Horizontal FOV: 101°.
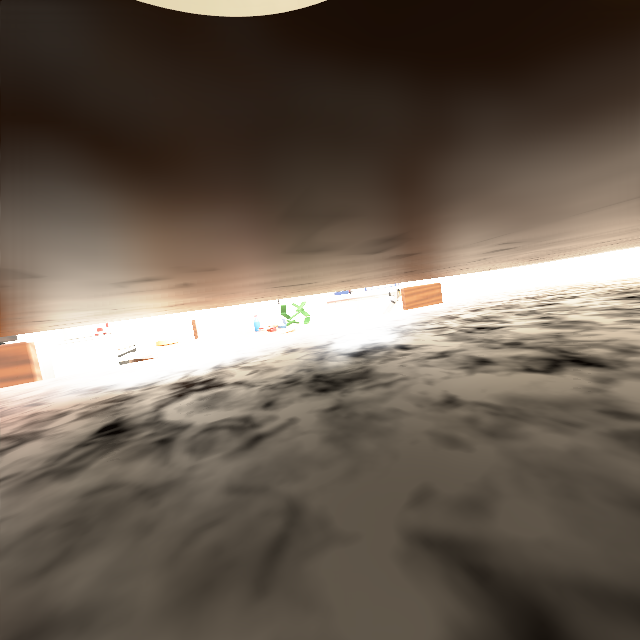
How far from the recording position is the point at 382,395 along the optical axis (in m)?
0.142

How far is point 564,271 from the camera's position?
2.742 metres

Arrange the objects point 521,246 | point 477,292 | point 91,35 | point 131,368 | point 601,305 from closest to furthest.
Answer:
point 91,35 → point 521,246 → point 601,305 → point 131,368 → point 477,292

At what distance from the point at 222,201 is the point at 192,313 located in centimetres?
540.5

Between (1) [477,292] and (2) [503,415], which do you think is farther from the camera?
(1) [477,292]

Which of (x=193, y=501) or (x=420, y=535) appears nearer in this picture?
(x=420, y=535)

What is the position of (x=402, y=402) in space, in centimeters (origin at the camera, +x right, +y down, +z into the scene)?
(4.1, 4.1, 13.0)

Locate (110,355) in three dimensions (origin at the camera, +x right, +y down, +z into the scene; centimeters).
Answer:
(-277.9, 47.1, 345.0)

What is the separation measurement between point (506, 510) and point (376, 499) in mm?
31

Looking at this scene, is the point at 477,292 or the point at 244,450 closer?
the point at 244,450

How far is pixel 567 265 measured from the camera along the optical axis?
2712mm

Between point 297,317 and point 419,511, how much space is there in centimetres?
569.9

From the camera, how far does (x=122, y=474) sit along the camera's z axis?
0.336 feet

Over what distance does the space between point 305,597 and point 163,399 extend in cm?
18.8

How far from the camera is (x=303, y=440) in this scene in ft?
0.353

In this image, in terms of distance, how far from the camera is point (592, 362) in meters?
0.144

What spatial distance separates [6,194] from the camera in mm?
25

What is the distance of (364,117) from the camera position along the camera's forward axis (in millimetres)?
21

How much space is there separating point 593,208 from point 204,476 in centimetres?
14.8

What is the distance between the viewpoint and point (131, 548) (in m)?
0.067

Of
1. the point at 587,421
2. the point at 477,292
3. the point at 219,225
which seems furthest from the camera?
the point at 477,292

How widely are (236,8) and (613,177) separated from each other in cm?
65.9

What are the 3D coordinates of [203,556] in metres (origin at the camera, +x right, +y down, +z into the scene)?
(-0.028, 0.056, 0.062)
